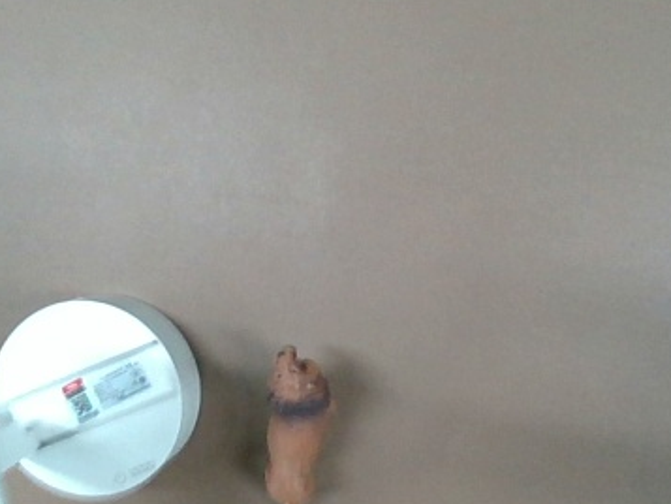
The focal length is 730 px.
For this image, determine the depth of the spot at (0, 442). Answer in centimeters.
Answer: The depth is 38.9 cm.
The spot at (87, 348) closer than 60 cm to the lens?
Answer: yes
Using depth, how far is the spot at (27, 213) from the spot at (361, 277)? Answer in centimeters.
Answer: The distance is about 21.1 cm.
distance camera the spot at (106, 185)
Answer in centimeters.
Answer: Depth: 45.0 cm.
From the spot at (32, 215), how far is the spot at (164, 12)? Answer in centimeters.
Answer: It comes to 14.7 cm.
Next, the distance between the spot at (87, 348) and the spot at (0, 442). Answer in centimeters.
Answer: About 6.8 cm.
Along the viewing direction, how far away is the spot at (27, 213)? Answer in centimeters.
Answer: Roughly 45.6 cm from the viewpoint.
